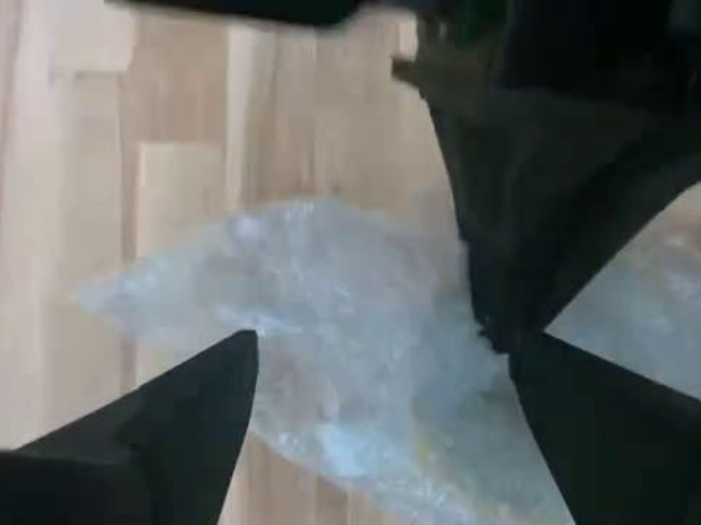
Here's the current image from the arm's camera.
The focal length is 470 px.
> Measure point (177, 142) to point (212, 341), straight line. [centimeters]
10.2
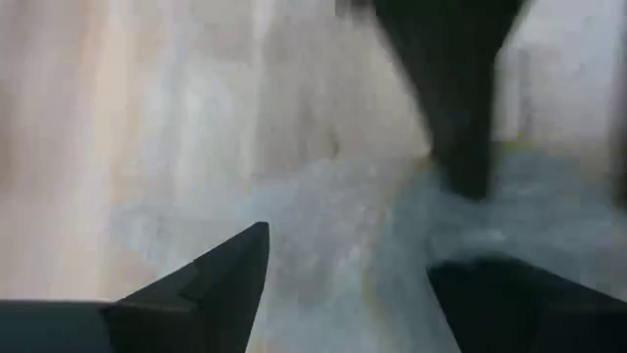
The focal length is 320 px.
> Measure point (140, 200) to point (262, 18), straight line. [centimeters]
14.8
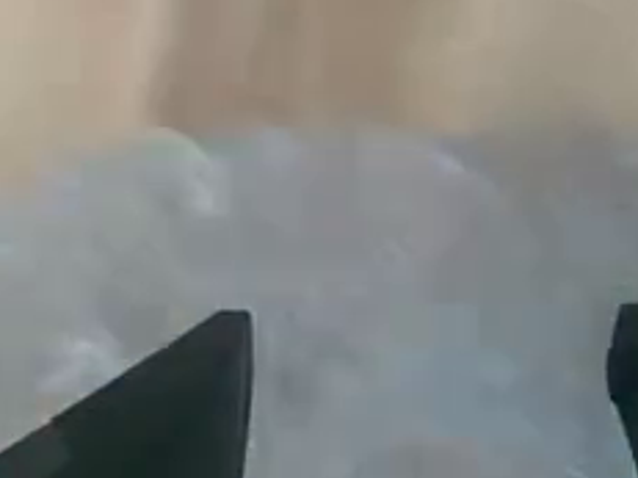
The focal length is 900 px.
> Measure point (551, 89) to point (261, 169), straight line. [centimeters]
8.7
